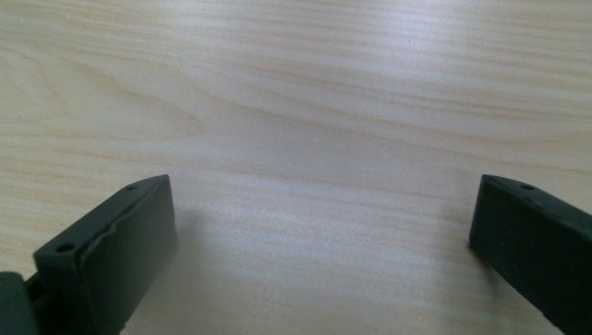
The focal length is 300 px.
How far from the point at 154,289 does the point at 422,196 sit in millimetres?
91

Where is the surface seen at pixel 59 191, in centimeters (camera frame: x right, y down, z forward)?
(-8.2, 0.8, 10.4)

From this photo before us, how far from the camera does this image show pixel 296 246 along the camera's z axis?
9.6 cm

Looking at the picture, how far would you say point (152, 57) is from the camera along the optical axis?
13.1 centimetres

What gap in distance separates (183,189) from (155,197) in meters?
0.029

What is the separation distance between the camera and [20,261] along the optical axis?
9.3 cm

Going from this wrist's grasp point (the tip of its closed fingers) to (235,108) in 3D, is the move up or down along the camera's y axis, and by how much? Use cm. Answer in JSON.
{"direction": "up", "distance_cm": 3.2}

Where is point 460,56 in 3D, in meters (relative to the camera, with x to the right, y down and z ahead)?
(0.072, -0.049, 0.132)

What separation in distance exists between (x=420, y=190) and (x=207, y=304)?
0.078 meters

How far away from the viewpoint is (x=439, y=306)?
0.089m

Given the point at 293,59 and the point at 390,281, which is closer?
the point at 390,281

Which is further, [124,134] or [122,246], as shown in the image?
[124,134]

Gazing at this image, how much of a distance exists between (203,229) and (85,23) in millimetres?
120

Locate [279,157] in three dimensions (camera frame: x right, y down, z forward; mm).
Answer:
(-5, -4, 110)

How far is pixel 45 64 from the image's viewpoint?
13.0cm

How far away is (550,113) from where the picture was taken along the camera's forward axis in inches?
4.68

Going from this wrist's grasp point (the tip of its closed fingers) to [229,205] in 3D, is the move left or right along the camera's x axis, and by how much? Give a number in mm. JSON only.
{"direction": "left", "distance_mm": 31}

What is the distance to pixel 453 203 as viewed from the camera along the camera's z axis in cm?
10.3

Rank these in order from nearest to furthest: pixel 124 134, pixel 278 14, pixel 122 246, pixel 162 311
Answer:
pixel 122 246
pixel 162 311
pixel 124 134
pixel 278 14

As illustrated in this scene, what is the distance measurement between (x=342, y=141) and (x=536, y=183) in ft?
0.229

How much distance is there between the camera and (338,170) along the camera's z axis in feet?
0.354

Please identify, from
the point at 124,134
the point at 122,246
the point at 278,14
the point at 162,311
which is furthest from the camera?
the point at 278,14

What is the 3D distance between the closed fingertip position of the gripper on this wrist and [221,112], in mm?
49

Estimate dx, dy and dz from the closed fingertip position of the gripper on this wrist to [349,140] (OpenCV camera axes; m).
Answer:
(0.011, -0.019, 0.001)

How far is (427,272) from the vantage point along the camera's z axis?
9.3 centimetres
